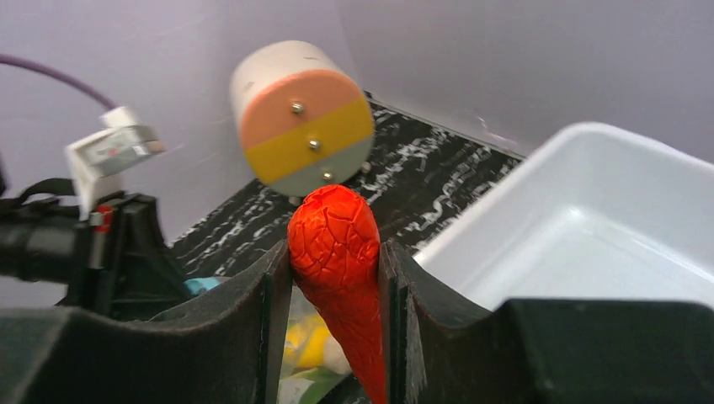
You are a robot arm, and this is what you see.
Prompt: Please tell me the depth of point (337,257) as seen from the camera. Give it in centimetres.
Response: 13.1 centimetres, roughly.

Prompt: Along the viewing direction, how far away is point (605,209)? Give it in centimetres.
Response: 52.3 centimetres or so.

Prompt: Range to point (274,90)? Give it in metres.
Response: Depth: 0.550 metres.

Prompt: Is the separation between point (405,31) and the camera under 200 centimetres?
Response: yes

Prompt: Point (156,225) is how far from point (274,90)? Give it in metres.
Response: I'd say 0.316 metres.

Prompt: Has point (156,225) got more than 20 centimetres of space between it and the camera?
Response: yes

